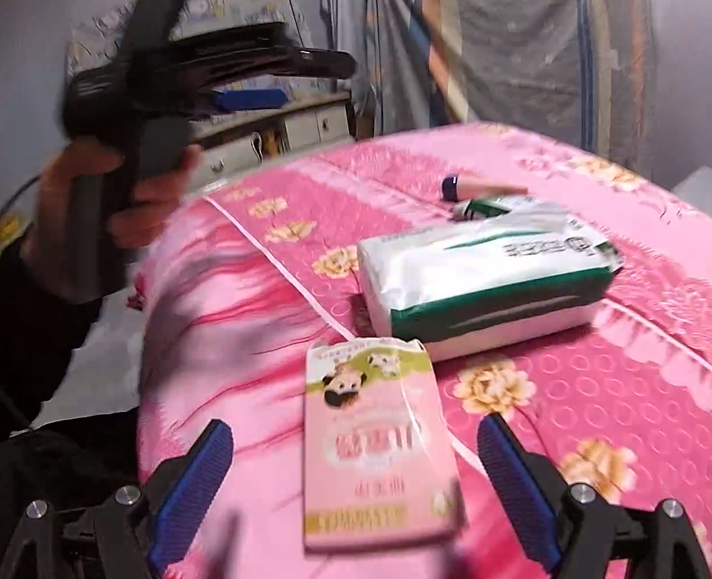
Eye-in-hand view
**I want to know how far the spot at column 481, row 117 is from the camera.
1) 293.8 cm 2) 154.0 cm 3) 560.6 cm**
2

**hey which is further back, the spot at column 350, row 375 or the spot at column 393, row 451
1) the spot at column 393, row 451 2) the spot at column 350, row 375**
2

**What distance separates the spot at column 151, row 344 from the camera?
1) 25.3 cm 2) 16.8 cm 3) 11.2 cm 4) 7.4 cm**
1

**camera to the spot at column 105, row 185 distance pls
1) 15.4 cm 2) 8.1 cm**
1

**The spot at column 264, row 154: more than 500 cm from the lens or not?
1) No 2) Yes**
1

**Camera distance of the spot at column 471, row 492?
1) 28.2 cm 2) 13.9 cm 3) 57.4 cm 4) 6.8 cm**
2

